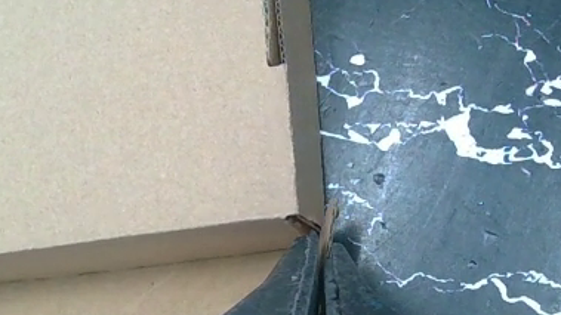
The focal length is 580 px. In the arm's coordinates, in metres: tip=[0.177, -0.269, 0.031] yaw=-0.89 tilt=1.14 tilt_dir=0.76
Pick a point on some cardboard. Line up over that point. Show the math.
Cardboard: at (92, 95)
Going straight down, the gripper lands at: (332, 267)
Offset right in the picture ≈ -0.061 m
Offset up in the picture ≈ 0.043 m
Picture right, in the arm's axes = (cos(yaw), sin(yaw)) = (cos(-0.89), sin(-0.89)) = (0.629, -0.777)
Picture up, in the arm's axes = (-sin(yaw), cos(yaw)) = (0.777, 0.629)
Move = offset right · picture right + offset up · picture up = -0.061 · (0.629, -0.777) + 0.043 · (0.777, 0.629) = (-0.005, 0.074) m
New position = tip + move = (0.177, -0.269) + (-0.005, 0.074) = (0.172, -0.195) m
Length of the move = √((-0.005)² + 0.074²) = 0.074 m
Lined up to begin with (within 0.02 m)? 0.074 ≥ 0.02, so no
